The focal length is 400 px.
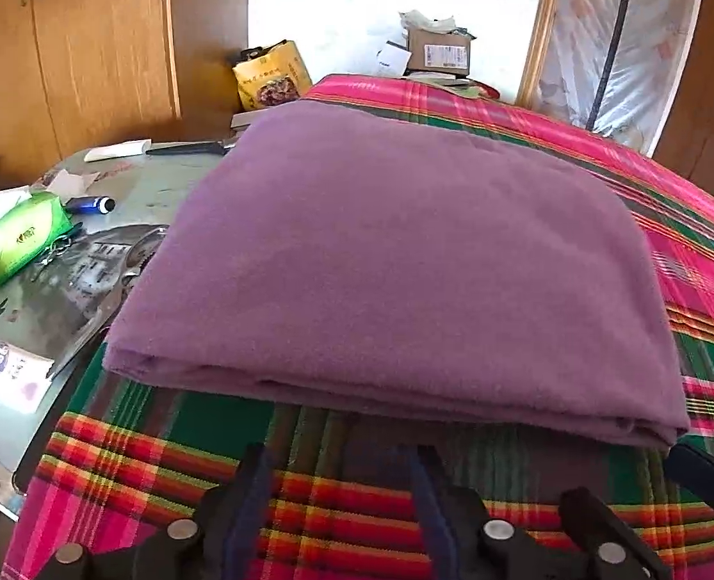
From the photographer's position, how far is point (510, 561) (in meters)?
0.059

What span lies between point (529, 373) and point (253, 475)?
0.088m

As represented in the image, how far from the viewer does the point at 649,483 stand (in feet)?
0.392

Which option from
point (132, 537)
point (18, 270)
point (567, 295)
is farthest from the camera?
point (18, 270)

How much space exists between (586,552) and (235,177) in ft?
0.606

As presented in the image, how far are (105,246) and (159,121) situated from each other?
1.998ft

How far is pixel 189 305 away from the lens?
0.400 ft

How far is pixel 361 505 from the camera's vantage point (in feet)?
0.369

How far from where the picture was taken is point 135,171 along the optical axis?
0.532 m

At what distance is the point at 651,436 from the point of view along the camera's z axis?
11.6 cm

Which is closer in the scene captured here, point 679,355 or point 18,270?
point 679,355

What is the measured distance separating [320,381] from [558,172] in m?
0.189

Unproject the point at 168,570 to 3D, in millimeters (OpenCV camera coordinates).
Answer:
(-38, 54, 56)

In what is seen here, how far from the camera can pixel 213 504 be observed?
81 mm

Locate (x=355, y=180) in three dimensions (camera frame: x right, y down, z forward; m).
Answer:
(-0.001, -0.046, 0.162)

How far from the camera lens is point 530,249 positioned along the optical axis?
0.492 feet

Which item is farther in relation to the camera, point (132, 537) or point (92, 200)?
point (92, 200)

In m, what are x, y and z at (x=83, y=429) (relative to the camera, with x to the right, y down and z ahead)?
(-0.107, 0.051, 0.119)

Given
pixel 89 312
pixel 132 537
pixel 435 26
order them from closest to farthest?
pixel 132 537, pixel 89 312, pixel 435 26

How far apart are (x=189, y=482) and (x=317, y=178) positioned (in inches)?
5.05

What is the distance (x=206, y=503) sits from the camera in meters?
0.081

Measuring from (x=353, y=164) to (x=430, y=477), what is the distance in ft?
0.436
